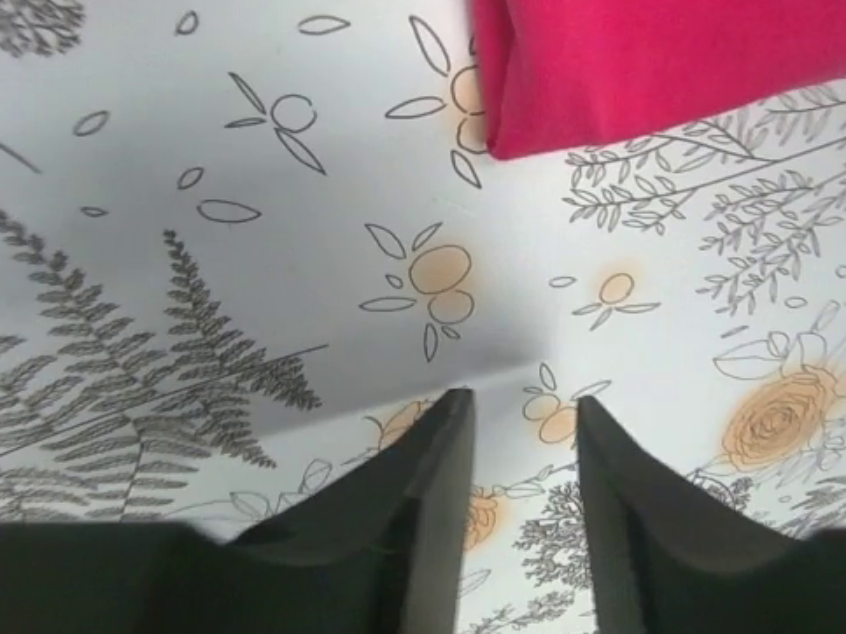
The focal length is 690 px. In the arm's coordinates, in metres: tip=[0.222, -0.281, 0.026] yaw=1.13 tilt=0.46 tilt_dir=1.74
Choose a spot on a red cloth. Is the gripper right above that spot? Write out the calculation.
Red cloth: pixel (634, 14)
Going straight down, the gripper lands at: (497, 367)
Error right in the picture ≈ 0.021 m
Error up in the picture ≈ 0.078 m
Picture right, in the arm's axes = (cos(yaw), sin(yaw)) = (cos(1.13), sin(1.13)) = (0.427, 0.904)
Picture up, in the arm's axes = (-sin(yaw), cos(yaw)) = (-0.904, 0.427)
Move = error right · picture right + error up · picture up = 0.021 · (0.427, 0.904) + 0.078 · (-0.904, 0.427) = (-0.062, 0.052) m
Goal = tip + move = (0.222, -0.281) + (-0.062, 0.052) = (0.160, -0.229) m
Length of the move = √((-0.062)² + 0.052²) = 0.081 m
Lined up (within 0.02 m)? 0.081 ≥ 0.02, so no
